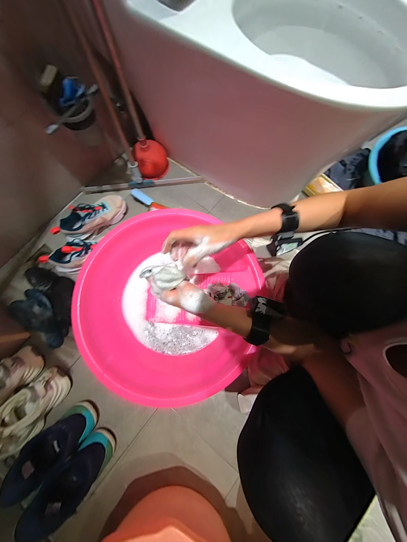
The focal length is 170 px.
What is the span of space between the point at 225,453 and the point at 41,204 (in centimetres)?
101.8

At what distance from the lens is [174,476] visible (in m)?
0.505

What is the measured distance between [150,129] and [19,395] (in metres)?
0.936

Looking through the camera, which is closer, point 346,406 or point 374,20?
point 346,406

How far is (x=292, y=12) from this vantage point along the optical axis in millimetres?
410

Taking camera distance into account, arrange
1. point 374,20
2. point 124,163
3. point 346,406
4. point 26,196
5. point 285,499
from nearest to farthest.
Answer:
point 285,499
point 346,406
point 374,20
point 26,196
point 124,163

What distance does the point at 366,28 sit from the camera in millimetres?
371

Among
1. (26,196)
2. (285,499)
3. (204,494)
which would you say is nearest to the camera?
(285,499)

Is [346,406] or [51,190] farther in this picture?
[51,190]

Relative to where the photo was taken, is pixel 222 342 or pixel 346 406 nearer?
pixel 346 406

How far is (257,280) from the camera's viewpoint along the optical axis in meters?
0.456

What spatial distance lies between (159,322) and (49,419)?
1.410ft

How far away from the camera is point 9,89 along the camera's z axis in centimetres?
40.9

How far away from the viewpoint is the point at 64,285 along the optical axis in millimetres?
630

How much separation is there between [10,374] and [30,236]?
0.453 m

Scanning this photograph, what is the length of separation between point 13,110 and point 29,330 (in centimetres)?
63.5

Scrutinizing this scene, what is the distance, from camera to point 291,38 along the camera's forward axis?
0.447 m

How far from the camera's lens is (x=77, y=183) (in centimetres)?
65.2

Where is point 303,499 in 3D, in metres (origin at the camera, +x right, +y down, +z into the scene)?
(0.098, 0.224, 0.168)

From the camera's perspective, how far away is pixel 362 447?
181mm

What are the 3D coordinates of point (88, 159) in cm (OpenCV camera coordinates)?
(-42.2, -40.8, 62.6)

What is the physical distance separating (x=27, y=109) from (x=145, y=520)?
3.315ft

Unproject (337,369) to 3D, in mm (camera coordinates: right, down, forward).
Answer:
(199, 146, 254)
